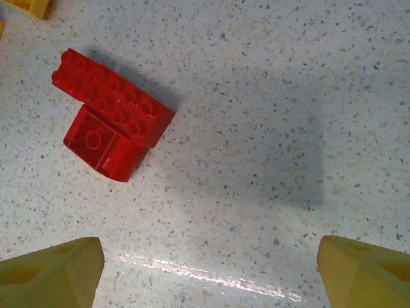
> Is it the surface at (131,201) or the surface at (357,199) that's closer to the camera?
The surface at (357,199)
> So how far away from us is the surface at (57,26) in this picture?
8.7 in
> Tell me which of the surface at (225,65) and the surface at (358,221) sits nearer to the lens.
The surface at (358,221)
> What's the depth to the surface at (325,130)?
6.1 in
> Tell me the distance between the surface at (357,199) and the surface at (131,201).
6.0 in
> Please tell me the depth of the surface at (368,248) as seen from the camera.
3.1 in
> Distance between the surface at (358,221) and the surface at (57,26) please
11.0 in
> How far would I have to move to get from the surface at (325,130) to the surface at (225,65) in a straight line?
3.1 in
